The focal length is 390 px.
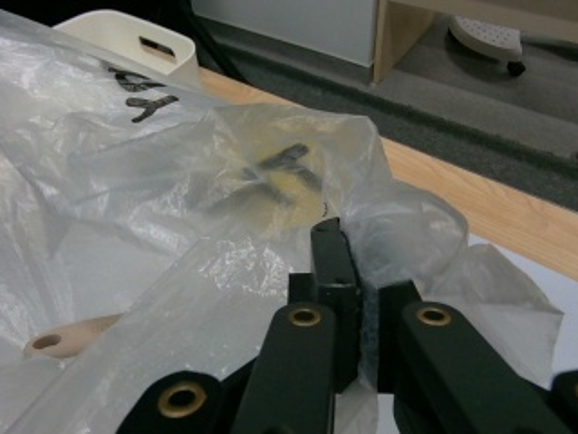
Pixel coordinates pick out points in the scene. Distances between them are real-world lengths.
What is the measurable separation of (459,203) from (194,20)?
138.1 centimetres

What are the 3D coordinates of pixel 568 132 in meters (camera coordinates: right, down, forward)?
(0.955, -0.288, 1.295)

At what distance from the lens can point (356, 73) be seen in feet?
5.12

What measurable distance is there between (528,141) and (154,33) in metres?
1.27

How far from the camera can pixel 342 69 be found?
1587 millimetres

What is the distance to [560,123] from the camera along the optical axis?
1.33m

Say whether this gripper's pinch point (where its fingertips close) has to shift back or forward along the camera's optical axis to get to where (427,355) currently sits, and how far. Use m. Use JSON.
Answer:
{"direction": "back", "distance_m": 0.053}

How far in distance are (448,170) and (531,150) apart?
104.5cm

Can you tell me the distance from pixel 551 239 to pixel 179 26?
57.80 inches

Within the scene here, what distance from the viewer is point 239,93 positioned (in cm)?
54.5

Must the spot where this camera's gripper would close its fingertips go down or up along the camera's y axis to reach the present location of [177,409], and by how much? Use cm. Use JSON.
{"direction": "down", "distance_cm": 2.0}

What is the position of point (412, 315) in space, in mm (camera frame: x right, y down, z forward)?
(22, 17, 69)

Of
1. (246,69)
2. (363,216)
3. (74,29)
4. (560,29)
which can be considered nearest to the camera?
(363,216)

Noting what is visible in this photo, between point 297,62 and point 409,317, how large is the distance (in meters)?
1.76

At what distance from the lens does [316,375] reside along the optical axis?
0.06 m

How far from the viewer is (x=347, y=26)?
4.745 ft

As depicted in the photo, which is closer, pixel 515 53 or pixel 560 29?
pixel 560 29

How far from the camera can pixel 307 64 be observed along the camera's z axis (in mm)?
1672

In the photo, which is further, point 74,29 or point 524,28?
point 524,28

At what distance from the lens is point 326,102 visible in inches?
59.79

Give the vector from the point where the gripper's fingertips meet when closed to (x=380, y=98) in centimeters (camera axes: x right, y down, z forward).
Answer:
(34.0, -46.3, 138.7)

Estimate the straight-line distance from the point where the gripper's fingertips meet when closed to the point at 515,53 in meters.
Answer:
1.71

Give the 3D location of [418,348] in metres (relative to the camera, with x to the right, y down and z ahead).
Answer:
(0.021, 0.021, 0.062)

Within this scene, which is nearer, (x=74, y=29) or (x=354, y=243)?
(x=354, y=243)

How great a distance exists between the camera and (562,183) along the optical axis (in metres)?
1.16

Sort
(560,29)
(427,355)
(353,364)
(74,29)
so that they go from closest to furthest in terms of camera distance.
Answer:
1. (427,355)
2. (353,364)
3. (74,29)
4. (560,29)
